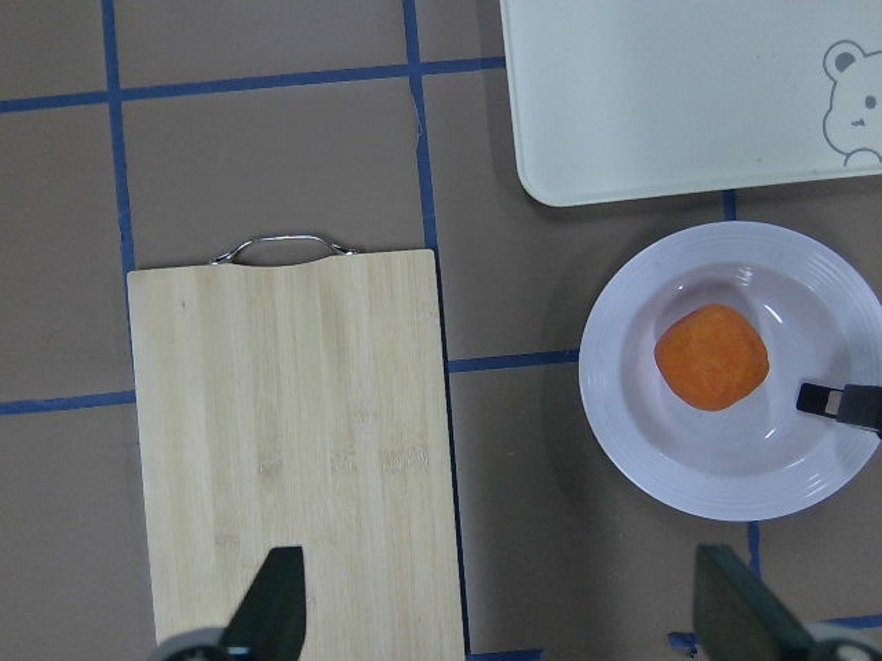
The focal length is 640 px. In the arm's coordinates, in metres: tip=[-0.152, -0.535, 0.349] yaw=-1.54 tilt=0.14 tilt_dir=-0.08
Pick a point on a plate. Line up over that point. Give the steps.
Plate: at (758, 460)
Where the gripper would land: (457, 417)
Error right in the picture: about 0.237 m
Error up in the picture: about -0.038 m
Picture right, in the arm's axes = (cos(yaw), sin(yaw)) = (cos(-1.54), sin(-1.54)) = (0.031, -1.000)
Picture up, in the arm's axes = (-sin(yaw), cos(yaw)) = (1.000, 0.031)
Move = error right * picture right + error up * picture up = 0.237 * (0.031, -1.000) + (-0.038) * (1.000, 0.031) = (-0.031, -0.238) m
Goal = tip + move = (-0.152, -0.535) + (-0.031, -0.238) = (-0.183, -0.773) m
Distance to move = sqrt((-0.031)^2 + (-0.238)^2) = 0.240 m
Lined up to begin with (within 0.02 m)? 0.240 >= 0.02, so no
